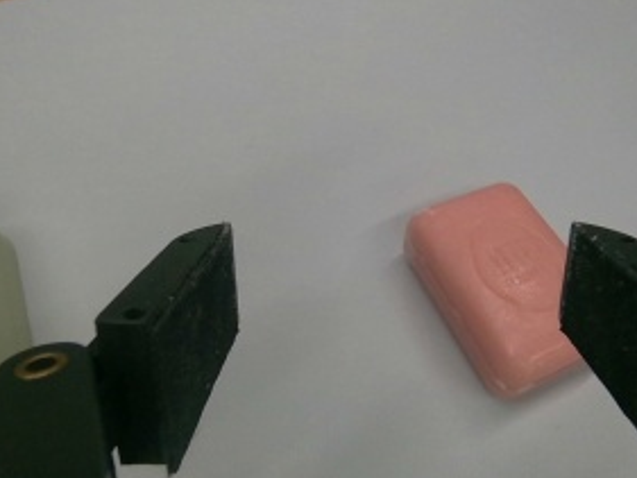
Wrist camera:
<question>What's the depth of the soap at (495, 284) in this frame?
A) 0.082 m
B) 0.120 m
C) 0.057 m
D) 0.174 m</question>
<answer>D) 0.174 m</answer>
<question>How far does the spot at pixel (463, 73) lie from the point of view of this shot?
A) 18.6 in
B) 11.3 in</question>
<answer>B) 11.3 in</answer>
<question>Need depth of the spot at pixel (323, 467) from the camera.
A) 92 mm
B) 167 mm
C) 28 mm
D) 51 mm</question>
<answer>B) 167 mm</answer>
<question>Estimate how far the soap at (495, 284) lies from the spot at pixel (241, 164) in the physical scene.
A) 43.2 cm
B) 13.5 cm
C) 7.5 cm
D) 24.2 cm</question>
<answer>B) 13.5 cm</answer>
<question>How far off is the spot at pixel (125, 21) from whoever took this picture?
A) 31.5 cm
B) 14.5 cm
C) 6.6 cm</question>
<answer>A) 31.5 cm</answer>
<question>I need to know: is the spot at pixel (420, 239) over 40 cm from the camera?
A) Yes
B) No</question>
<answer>B) No</answer>
